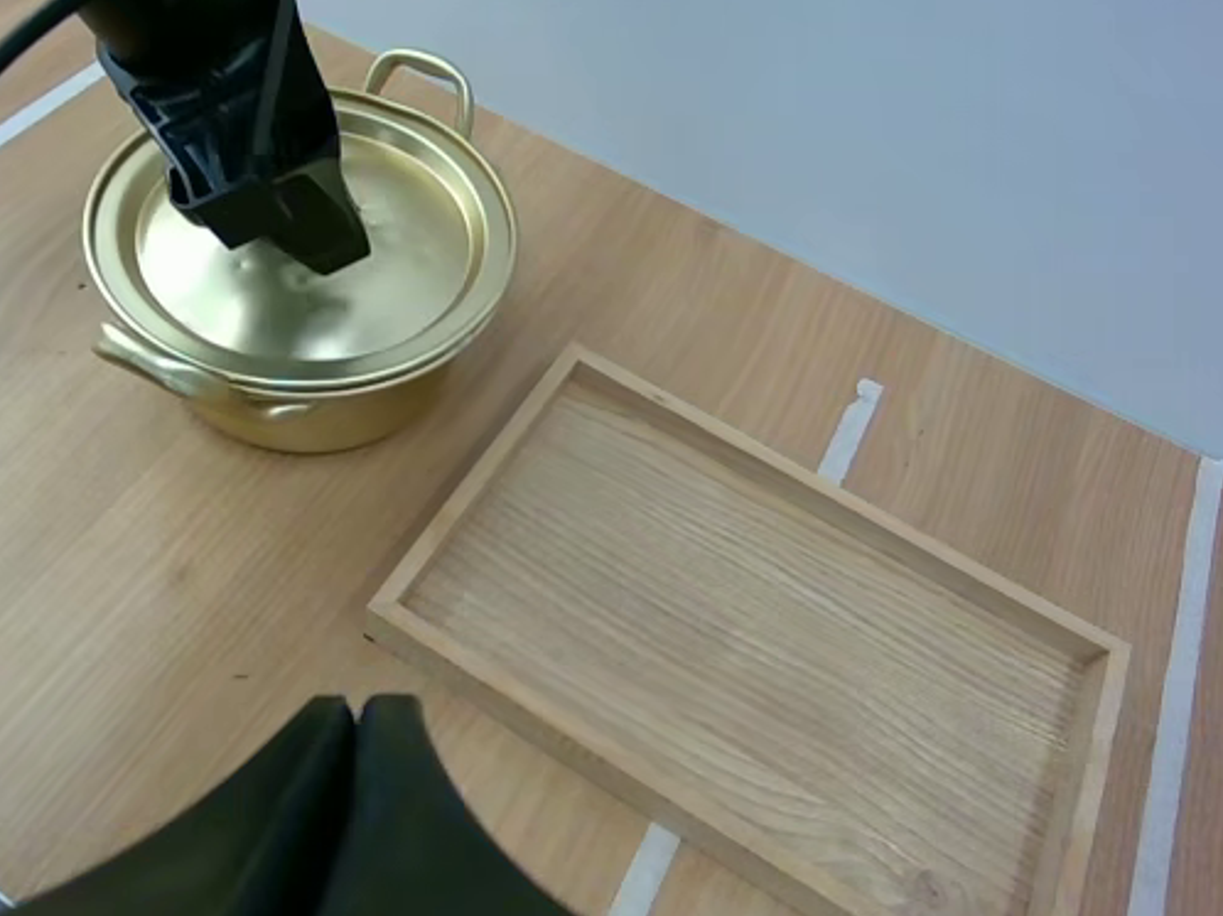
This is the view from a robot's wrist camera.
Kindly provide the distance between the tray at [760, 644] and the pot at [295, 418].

About 8.0 in.

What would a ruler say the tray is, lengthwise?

About 10.2 in.

